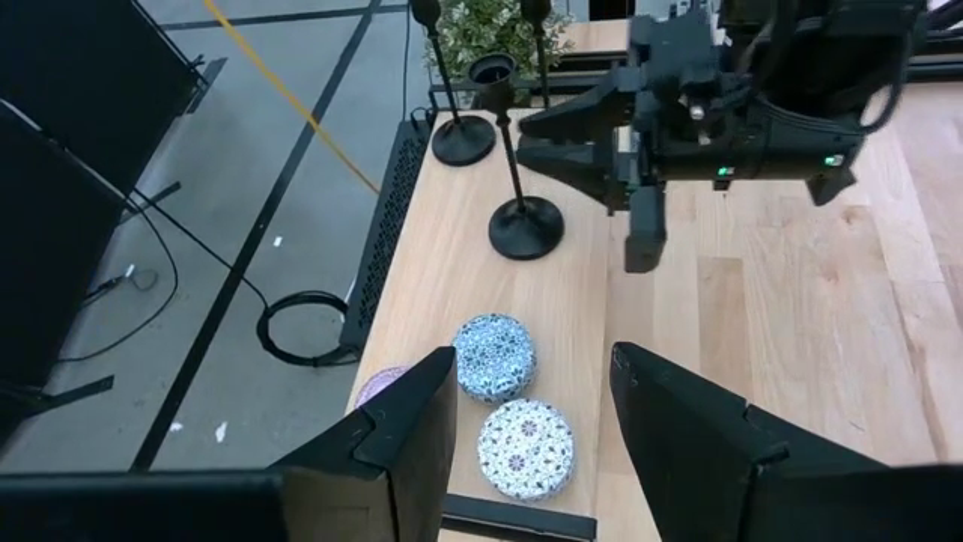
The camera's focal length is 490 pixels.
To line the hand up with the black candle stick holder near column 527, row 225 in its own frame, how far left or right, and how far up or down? The gripper should go 26 mm to the right and 49 mm down.
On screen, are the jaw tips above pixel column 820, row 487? Yes.
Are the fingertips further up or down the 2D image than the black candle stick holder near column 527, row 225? The fingertips are further down in the 2D image.
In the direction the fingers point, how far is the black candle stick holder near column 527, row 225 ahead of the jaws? About 326 mm, forward only.
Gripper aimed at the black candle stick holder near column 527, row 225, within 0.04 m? no
